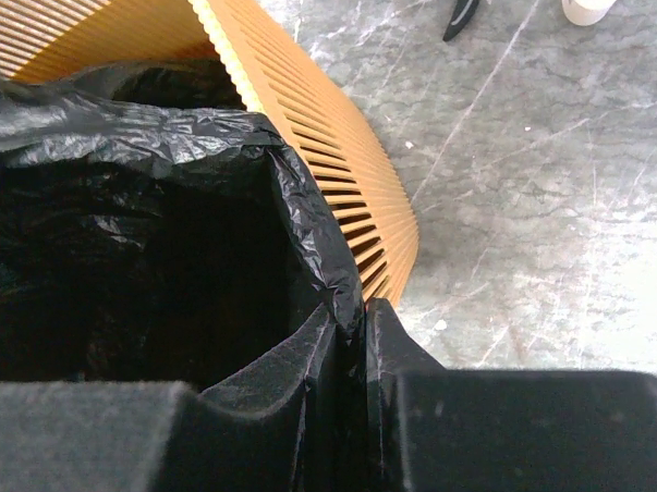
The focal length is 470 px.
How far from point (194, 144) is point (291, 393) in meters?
0.070

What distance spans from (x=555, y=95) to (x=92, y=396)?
405 millimetres

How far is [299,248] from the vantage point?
118mm

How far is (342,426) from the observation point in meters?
0.110

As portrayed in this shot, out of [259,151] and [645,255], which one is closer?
[259,151]

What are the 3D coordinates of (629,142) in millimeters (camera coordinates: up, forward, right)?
(82, 349, 237)

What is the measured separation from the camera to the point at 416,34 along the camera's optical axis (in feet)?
1.281

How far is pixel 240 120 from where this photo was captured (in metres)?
0.120

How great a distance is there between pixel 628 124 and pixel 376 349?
35.7 cm

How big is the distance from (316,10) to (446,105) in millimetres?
142

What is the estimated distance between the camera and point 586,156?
14.17 inches

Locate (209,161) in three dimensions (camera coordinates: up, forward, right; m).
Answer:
(0.020, 0.118, -0.028)

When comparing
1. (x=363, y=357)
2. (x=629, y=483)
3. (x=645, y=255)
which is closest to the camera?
(x=629, y=483)

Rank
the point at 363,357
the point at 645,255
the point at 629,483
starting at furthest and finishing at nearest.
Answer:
the point at 645,255 → the point at 363,357 → the point at 629,483

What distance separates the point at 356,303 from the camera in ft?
0.395

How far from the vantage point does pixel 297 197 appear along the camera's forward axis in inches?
4.64

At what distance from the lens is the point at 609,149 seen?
1.161ft

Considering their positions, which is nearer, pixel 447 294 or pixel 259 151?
pixel 259 151

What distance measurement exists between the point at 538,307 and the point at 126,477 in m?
0.403

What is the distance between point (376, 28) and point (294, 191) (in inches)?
13.18

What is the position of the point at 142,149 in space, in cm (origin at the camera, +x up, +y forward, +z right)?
(2.3, 11.8, -4.4)

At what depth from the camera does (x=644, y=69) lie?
34.0cm

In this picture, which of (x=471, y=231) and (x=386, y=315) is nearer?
(x=386, y=315)
